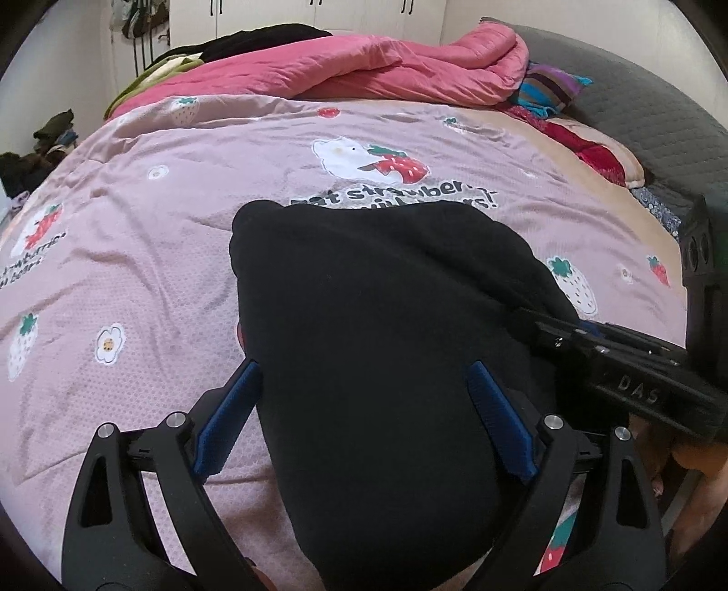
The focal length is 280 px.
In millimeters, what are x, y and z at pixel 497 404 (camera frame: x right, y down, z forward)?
(46, 40, 84)

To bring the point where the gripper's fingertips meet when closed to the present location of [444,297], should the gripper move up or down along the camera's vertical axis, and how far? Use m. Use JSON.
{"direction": "up", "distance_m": 0.031}

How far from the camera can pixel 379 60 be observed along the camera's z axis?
2.109ft

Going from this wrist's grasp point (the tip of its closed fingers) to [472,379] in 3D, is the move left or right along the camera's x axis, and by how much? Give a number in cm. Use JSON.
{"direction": "right", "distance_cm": 4.5}

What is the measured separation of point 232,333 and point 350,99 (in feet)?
2.44

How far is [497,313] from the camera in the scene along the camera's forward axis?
15.4 cm

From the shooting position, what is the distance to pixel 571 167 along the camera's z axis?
1.866 feet

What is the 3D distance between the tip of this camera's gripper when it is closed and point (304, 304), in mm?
41

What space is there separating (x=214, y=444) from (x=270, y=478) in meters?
0.08

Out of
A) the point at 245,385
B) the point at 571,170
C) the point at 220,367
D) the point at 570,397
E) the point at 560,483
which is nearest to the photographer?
the point at 560,483

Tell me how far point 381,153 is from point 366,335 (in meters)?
0.32

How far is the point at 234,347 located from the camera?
6.59 inches

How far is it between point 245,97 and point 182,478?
24.22 inches

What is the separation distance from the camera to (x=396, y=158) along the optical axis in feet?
1.18

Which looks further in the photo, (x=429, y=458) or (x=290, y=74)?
(x=290, y=74)

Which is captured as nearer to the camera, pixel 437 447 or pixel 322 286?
pixel 437 447

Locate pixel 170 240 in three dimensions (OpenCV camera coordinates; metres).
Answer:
(-0.182, -0.046, 0.215)

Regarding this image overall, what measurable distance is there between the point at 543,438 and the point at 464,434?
48 millimetres

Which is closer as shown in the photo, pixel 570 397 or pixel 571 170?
pixel 570 397

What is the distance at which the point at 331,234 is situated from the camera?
0.568 ft

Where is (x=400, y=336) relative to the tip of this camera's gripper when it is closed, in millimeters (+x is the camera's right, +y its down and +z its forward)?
(18, -12, 5)

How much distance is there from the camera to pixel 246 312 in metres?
0.14

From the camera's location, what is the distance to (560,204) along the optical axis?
329mm

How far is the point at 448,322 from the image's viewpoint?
0.473ft

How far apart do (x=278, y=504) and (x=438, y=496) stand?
0.09 meters

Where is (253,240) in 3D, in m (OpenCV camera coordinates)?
(-0.073, -0.032, 0.174)

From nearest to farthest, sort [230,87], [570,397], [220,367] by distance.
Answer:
[570,397]
[220,367]
[230,87]
